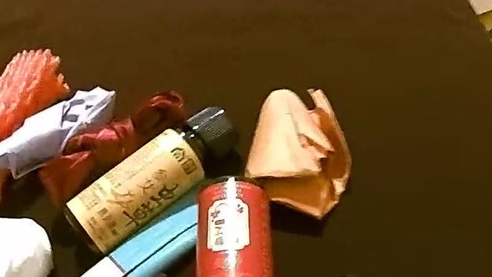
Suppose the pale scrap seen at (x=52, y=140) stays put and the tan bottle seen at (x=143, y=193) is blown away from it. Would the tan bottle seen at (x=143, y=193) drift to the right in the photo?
yes
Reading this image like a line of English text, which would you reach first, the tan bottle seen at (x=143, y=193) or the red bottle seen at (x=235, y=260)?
the tan bottle
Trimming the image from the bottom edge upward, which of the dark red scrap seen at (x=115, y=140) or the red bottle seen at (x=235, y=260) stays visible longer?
the dark red scrap
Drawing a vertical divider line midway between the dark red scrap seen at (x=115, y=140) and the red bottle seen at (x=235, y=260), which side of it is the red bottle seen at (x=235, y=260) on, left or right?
right
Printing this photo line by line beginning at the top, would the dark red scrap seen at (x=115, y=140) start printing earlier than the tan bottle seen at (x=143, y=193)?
yes
